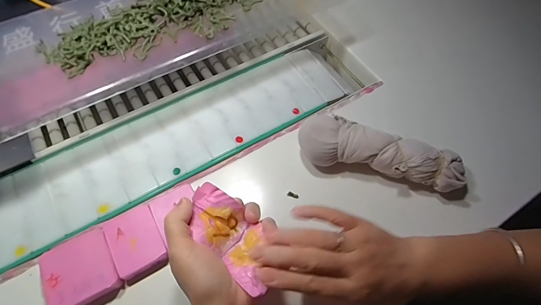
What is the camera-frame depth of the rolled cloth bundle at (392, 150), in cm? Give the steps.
Opposite edges: (298, 134), (465, 169)
Physical size across the view ≈ 22.1 cm
Apparent size = √((465 - 298)² + (169 - 134)²) = 171 px
Focal length ≈ 310 px
Depth = focal length × physical size / apparent size = 310 × 22.1 / 171 = 40.1 cm
